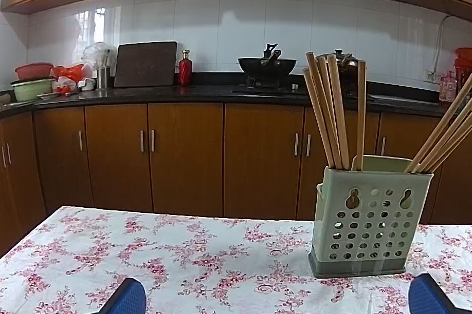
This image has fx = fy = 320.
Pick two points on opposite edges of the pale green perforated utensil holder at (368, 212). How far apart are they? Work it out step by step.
Physical size ≈ 15.3 cm
Opposite edges: (363, 275), (377, 156)
Apparent size = √((377 - 363)² + (275 - 156)²) = 120 px
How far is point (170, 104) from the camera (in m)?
1.413
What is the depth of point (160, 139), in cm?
146.8
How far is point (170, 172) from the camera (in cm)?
152.9
